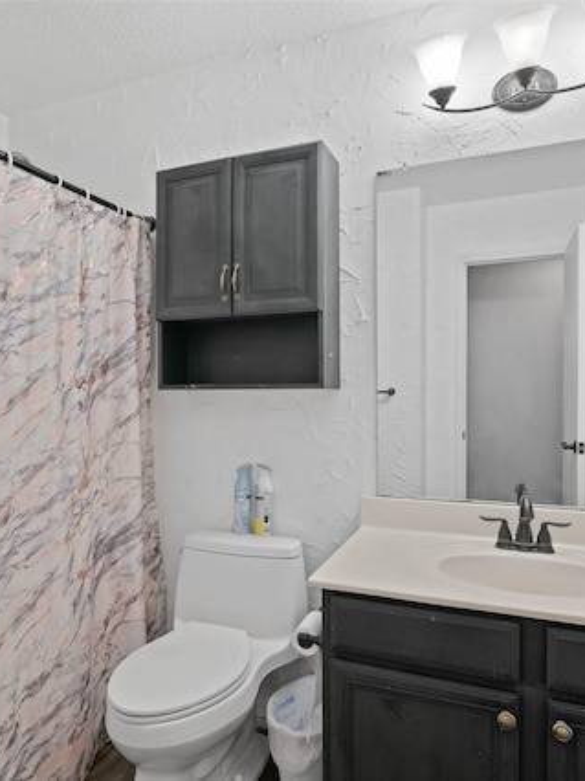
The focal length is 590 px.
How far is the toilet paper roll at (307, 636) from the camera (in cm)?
159.0
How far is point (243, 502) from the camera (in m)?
2.07
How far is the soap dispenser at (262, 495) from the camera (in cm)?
205.3
